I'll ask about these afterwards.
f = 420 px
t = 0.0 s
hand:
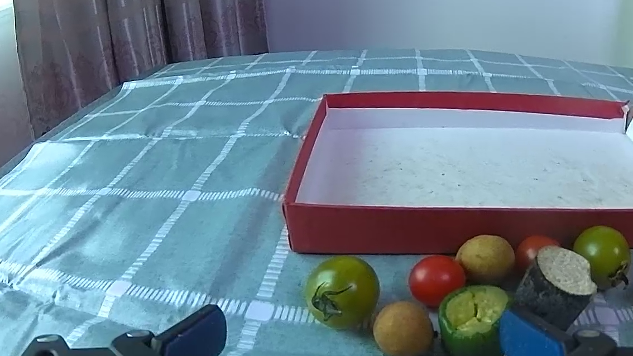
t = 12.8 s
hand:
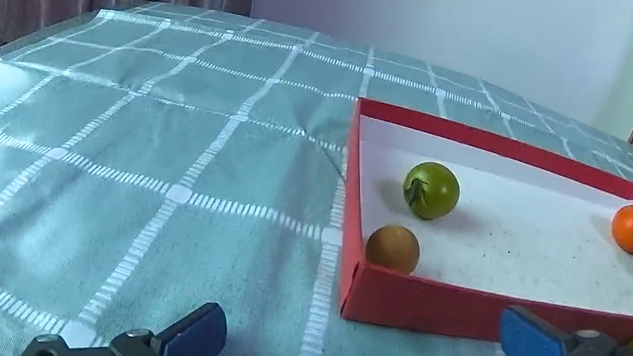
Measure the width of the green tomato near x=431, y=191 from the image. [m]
0.035 m
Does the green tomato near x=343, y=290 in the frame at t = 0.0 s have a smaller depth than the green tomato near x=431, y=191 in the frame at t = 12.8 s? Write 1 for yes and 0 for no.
1
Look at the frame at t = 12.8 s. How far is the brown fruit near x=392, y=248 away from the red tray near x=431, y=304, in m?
0.035 m
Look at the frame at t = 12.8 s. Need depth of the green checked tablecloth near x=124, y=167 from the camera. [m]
0.219 m
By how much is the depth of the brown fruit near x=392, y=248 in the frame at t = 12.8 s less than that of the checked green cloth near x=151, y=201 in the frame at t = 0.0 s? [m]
0.102 m
